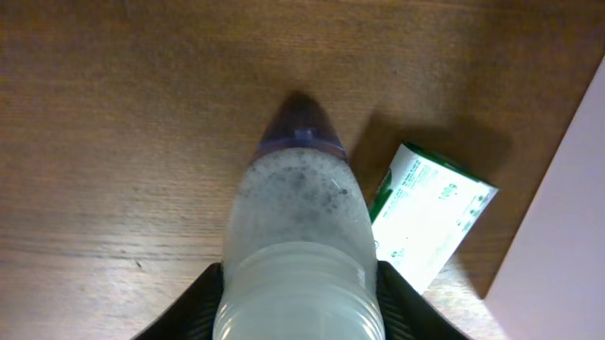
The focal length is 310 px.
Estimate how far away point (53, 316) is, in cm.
23.2
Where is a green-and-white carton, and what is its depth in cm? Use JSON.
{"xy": [431, 199], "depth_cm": 16.6}
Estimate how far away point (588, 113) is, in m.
0.168
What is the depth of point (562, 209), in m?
0.173
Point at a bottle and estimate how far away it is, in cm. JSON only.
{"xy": [299, 253], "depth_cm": 7.6}
